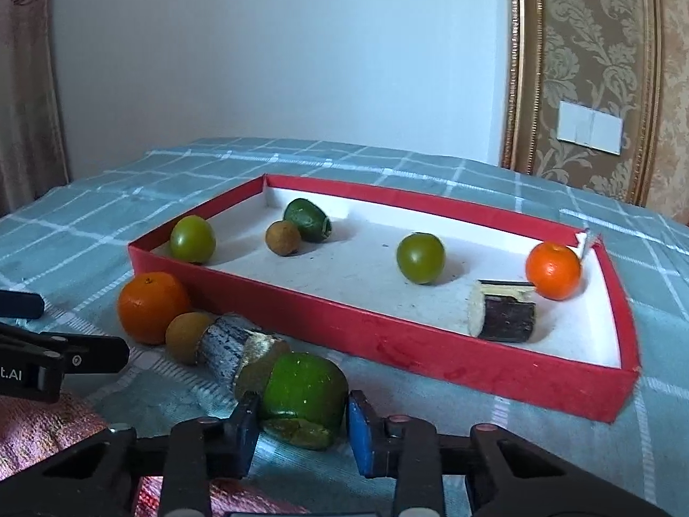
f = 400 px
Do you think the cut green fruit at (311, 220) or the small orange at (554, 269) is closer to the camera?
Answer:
That's the small orange.
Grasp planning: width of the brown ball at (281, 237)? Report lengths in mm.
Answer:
26 mm
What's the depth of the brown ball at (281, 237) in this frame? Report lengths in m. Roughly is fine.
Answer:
Depth: 0.29 m.
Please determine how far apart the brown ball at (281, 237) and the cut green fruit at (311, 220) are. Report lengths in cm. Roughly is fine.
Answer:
approx 3 cm
